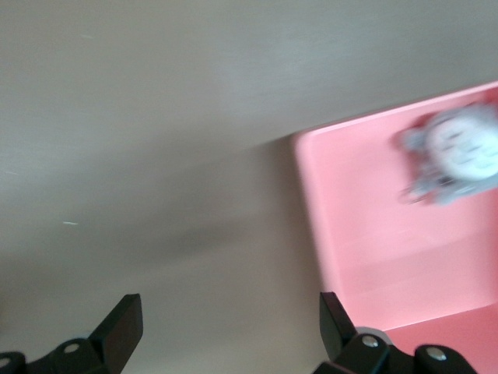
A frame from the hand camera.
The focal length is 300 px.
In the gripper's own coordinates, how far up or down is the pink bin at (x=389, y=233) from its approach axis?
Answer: Down 0.9 inches
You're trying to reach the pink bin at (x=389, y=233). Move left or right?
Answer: Right
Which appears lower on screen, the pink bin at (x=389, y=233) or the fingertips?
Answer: The fingertips
